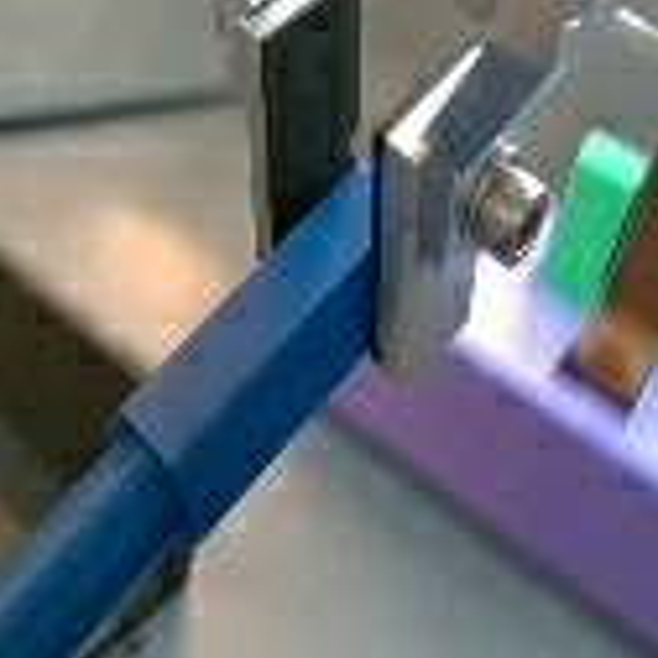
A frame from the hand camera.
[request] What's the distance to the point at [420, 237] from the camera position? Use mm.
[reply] 118 millimetres
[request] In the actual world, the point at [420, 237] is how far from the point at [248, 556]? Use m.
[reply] 0.190 metres
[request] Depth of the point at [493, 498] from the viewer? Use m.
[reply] 0.339 metres
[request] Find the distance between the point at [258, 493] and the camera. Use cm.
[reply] 31.7 centimetres
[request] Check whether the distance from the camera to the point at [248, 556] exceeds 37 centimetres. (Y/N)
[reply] N
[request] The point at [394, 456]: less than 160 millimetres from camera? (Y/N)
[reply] N
